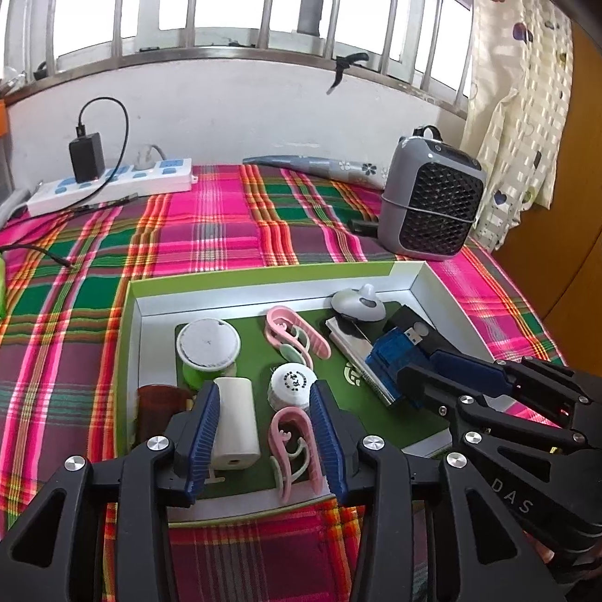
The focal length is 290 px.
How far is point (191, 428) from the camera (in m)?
0.088
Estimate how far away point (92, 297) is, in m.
0.204
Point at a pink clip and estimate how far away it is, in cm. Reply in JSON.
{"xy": [292, 444], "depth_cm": 13.7}
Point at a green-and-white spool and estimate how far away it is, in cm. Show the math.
Pixel: (207, 348)
Opposite edges: (182, 363), (237, 331)
Apparent span = sqrt((237 - 182)^2 + (363 - 331)^2) = 64 px
Real span: about 3.4 cm
Depth = focal length * real span / apparent span = 290 * 3.4 / 64 = 15.4 cm
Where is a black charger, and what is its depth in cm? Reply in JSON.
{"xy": [87, 158], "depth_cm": 28.8}
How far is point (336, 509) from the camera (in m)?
0.123
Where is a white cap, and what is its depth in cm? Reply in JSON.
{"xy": [291, 384], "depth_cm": 15.1}
